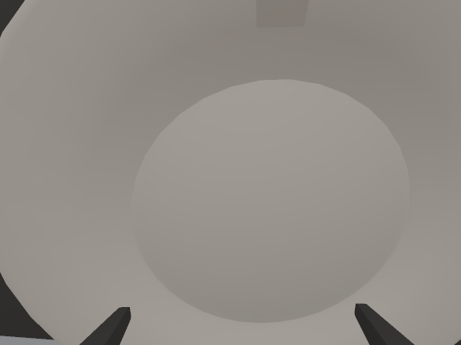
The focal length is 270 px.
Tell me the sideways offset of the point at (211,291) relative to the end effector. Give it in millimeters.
17 millimeters to the left

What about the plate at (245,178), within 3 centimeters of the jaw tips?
No

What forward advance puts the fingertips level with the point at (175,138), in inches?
About 1.1 inches

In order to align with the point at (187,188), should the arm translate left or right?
Left

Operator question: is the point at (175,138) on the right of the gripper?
No

